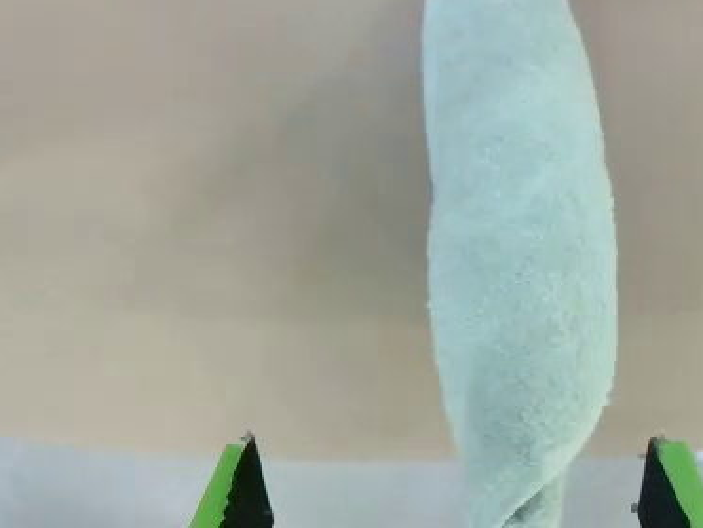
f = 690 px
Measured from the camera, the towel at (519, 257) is 21.1 cm away.
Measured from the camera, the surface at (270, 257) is 37.3 cm away.
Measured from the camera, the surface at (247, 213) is 36.9 cm away.
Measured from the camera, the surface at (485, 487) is 16.6 cm away.
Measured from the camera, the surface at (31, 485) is 158.9 cm away.
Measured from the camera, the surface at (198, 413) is 40.5 cm away.
